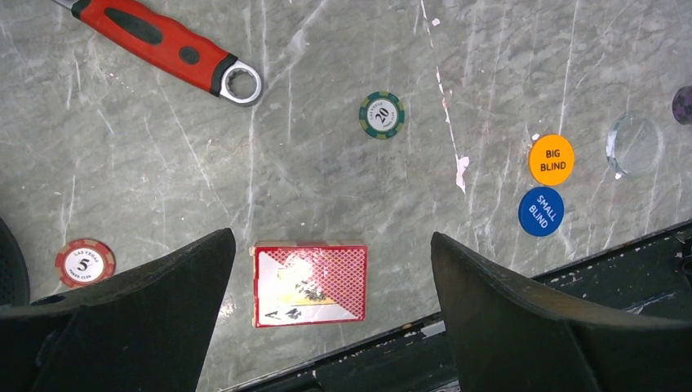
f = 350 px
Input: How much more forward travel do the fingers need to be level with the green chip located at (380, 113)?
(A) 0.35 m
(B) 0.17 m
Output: B
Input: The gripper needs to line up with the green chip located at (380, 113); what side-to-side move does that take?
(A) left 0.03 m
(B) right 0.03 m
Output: B
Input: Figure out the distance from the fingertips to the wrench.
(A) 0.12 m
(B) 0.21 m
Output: B
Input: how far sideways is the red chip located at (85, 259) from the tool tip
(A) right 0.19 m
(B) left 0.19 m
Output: B
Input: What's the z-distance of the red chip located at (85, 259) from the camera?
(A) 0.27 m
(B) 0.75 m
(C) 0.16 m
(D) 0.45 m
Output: A
